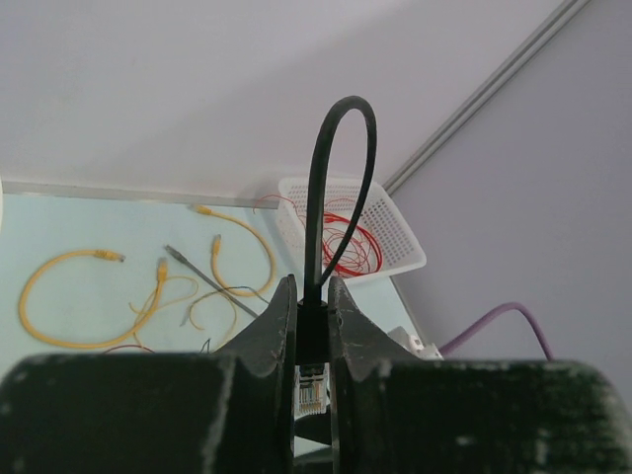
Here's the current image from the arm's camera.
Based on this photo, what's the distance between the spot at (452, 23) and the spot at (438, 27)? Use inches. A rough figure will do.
Around 1 inch.

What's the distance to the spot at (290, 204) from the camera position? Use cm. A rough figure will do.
Around 78 centimeters.

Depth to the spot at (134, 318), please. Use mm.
Around 586 millimeters.

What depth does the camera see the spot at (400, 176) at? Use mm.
Around 1041 millimeters.

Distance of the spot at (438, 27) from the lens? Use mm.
Around 675 millimeters.

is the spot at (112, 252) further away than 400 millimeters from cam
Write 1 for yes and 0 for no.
1

